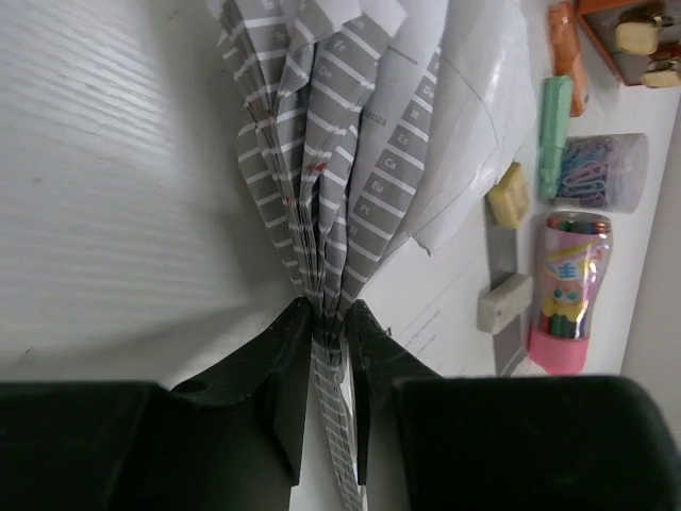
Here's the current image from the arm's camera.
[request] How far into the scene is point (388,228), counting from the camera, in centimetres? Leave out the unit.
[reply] 13
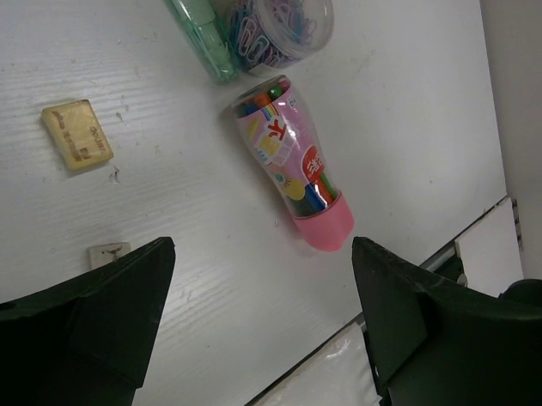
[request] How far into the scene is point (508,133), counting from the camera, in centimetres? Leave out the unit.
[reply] 52
